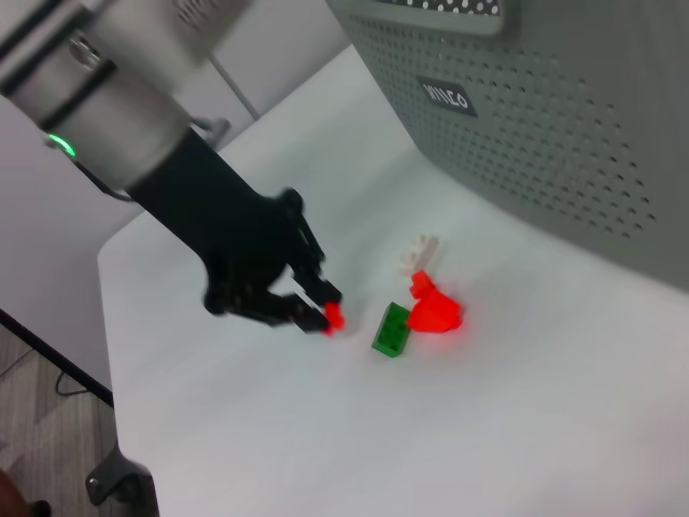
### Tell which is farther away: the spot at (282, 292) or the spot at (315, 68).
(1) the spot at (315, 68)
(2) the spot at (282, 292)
(1) the spot at (315, 68)

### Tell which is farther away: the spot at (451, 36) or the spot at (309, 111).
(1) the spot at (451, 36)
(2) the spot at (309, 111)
(2) the spot at (309, 111)

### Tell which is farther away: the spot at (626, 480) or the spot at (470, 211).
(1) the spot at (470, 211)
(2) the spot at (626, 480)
(1) the spot at (470, 211)

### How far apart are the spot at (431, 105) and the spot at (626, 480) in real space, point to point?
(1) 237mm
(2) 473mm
(1) 237mm

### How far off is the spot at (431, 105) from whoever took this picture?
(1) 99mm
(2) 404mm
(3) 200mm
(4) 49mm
(2) 404mm

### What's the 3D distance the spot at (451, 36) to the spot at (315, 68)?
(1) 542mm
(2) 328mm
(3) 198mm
(1) 542mm

